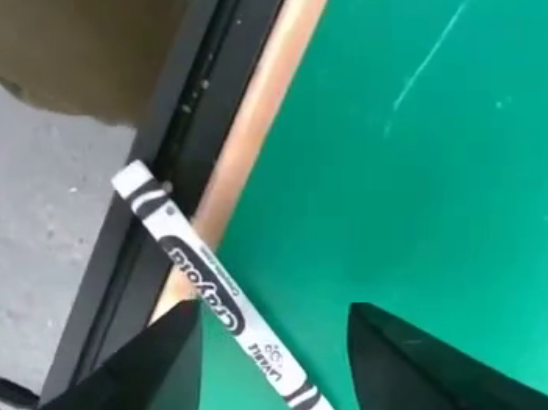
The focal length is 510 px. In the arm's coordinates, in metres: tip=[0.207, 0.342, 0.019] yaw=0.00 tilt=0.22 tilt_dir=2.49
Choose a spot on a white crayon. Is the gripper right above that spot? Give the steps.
White crayon: at (136, 184)
Spot straight below the gripper: (293, 302)
Offset right in the image ≈ -0.036 m
Offset up in the image ≈ 0.029 m
Image right, in the arm's axes = (cos(yaw), sin(yaw)) = (cos(0.00), sin(0.00)) = (1.000, 0.000)
Image up, in the arm's axes = (-sin(yaw), cos(yaw)) = (0.000, 1.000)
Move = offset right × image right + offset up × image up = -0.036 × (1.000, 0.000) + 0.029 × (0.000, 1.000) = (-0.036, 0.029) m
Target = tip + move = (0.207, 0.342) + (-0.036, 0.029) = (0.171, 0.371) m
Distance to move = √((-0.036)² + 0.029²) = 0.046 m
Lined up (within 0.02 m)? 0.046 ≥ 0.02, so no
